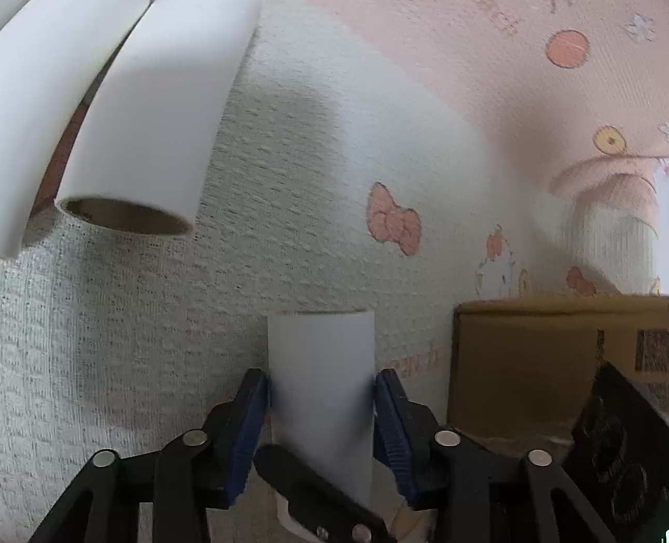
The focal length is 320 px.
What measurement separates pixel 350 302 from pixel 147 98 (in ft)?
0.416

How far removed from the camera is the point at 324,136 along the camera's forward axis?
0.503 ft

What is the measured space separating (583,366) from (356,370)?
167mm

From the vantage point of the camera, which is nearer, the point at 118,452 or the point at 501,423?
the point at 118,452

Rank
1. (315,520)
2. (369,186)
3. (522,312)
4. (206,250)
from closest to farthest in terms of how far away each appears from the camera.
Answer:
(315,520) → (206,250) → (369,186) → (522,312)

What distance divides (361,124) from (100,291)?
15.7 cm

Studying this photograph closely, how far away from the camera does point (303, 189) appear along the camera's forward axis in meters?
0.143

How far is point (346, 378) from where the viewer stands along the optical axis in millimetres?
97

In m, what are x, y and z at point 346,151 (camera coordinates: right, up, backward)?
(0.007, 0.065, -0.164)

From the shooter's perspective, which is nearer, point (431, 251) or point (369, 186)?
point (369, 186)

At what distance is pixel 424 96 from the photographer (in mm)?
229

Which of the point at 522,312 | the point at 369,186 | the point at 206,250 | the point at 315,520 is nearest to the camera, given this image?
the point at 315,520

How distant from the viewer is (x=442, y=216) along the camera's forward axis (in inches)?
9.11

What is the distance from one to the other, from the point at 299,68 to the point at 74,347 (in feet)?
0.526

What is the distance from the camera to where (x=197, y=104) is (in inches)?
2.86

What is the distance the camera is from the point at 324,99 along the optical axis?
0.155 m

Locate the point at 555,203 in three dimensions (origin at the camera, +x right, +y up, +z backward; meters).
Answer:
(0.361, 0.120, -0.427)

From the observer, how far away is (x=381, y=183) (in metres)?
0.182

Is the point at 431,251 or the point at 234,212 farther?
the point at 431,251

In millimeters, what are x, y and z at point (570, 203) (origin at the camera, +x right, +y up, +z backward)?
(382, 119, -409)

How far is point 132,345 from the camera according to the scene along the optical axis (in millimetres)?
89

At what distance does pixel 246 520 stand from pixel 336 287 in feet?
0.395

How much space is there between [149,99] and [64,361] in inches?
3.23
